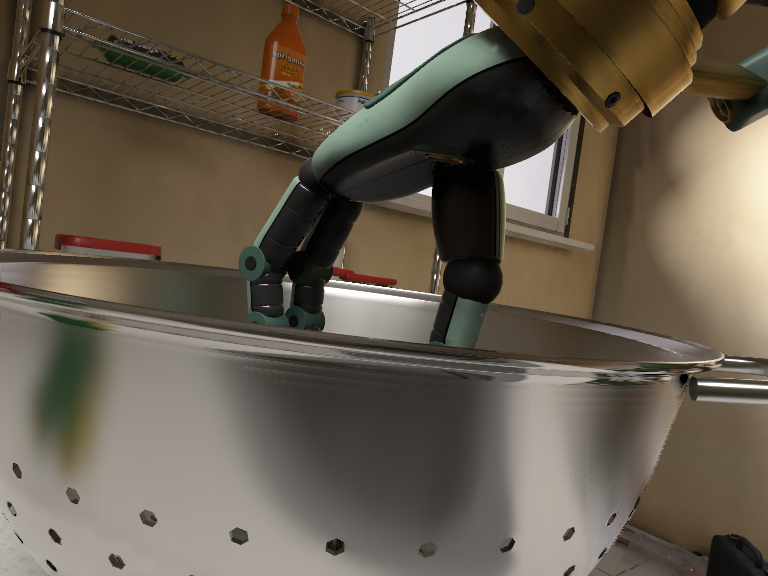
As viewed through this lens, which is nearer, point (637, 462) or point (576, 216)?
point (637, 462)

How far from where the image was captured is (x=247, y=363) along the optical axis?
0.284ft

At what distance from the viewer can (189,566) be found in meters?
0.098

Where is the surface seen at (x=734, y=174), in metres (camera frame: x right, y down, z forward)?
(1.486, -0.481, 2.305)

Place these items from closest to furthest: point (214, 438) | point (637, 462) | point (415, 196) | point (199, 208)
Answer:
point (214, 438), point (637, 462), point (199, 208), point (415, 196)

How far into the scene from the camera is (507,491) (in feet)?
0.326

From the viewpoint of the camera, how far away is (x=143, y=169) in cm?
131.0

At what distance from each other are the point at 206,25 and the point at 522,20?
57.56 inches

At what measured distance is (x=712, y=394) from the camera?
0.415ft

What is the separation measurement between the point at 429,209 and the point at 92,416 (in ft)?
5.607

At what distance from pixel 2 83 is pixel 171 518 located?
1348 mm

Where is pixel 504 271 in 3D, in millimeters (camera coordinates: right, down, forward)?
(499, -68, 2249)

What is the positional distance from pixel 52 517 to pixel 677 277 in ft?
8.928

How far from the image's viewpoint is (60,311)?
0.090 m

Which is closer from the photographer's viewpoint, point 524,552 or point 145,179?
point 524,552

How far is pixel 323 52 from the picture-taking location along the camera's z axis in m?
1.590

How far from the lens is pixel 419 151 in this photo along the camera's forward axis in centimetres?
15.8

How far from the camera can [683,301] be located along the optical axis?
2.419 m

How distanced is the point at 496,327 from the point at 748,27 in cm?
275.5

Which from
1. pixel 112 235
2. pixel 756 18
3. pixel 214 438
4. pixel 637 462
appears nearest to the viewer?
pixel 214 438

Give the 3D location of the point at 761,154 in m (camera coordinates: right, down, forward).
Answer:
(1.553, -0.549, 2.235)

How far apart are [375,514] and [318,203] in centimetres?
12.4

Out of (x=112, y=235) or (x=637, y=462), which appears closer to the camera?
(x=637, y=462)
